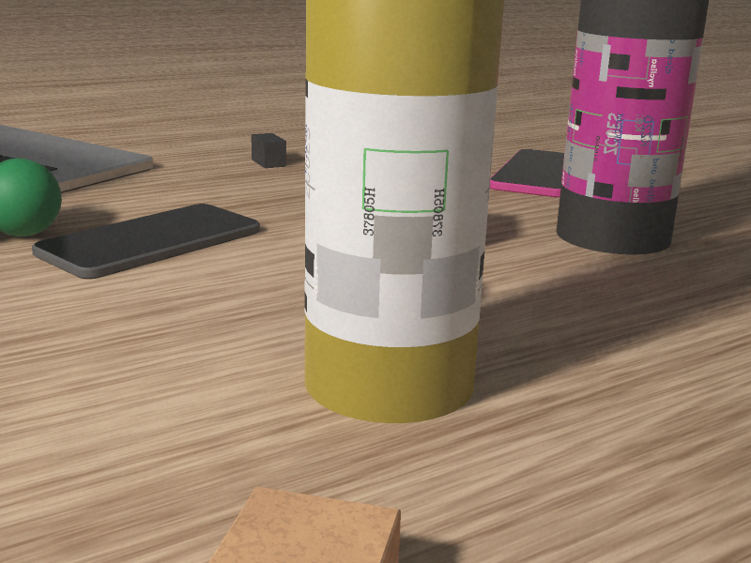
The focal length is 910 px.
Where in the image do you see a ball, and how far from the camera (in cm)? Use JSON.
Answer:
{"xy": [27, 197], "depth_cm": 64.2}

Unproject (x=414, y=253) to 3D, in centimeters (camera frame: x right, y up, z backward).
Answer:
(1.7, 1.2, -40.4)

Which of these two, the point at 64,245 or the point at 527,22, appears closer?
the point at 64,245

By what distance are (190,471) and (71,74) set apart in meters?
1.132

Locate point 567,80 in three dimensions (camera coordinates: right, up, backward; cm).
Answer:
(31.2, 32.8, -148.6)

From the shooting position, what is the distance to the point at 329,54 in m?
0.387

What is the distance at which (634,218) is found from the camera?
0.667 m

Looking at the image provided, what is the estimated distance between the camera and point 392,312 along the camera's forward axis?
0.414 meters

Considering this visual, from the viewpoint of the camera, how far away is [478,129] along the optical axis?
1.310ft

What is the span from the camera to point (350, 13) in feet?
1.225

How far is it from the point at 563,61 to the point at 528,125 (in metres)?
0.643

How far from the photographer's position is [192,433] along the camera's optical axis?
0.421 metres

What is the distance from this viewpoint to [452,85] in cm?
38.2

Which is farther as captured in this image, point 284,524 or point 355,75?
point 355,75

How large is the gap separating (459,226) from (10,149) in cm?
61.2

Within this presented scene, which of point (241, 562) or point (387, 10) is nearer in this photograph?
point (241, 562)

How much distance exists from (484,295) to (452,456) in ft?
0.655

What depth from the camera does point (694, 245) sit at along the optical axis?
0.702 m

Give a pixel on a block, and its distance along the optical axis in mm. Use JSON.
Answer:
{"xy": [268, 150], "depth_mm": 879}
